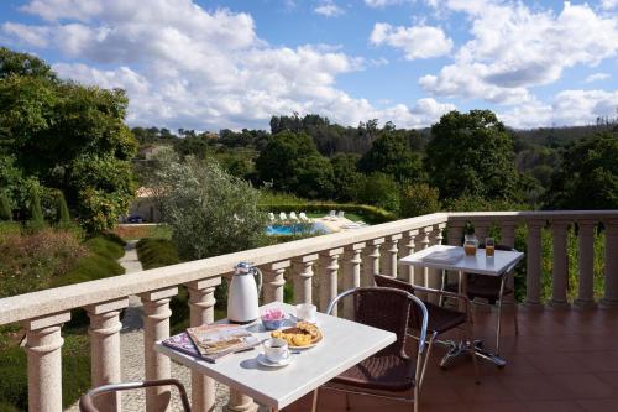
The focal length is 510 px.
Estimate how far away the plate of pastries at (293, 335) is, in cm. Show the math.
Endpoints: (275, 338), (314, 324)
True size ~ 15.6 cm
Apparent size = sqrt((314 - 275)**2 + (338 - 324)**2) = 41 px
Distance from the camera = focal length * true size / apparent size = 510 * 15.6 / 41 = 194.0 cm
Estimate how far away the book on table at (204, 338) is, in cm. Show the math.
Endpoints: (162, 343), (260, 339)
True size ~ 35.9 cm
Apparent size = sqrt((260 - 162)**2 + (343 - 339)**2) = 98 px
Distance from the camera = focal length * true size / apparent size = 510 * 35.9 / 98 = 186.8 cm
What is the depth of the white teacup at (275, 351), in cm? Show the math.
Endpoints: (276, 337), (276, 363)
True size ~ 8.6 cm
Apparent size = 363 - 337 = 26 px
Distance from the camera = focal length * true size / apparent size = 510 * 8.6 / 26 = 168.7 cm
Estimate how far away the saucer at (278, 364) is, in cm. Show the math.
Endpoints: (256, 360), (292, 361)
True size ~ 11.8 cm
Apparent size = sqrt((292 - 256)**2 + (361 - 360)**2) = 36 px
Distance from the camera = focal length * true size / apparent size = 510 * 11.8 / 36 = 167.2 cm
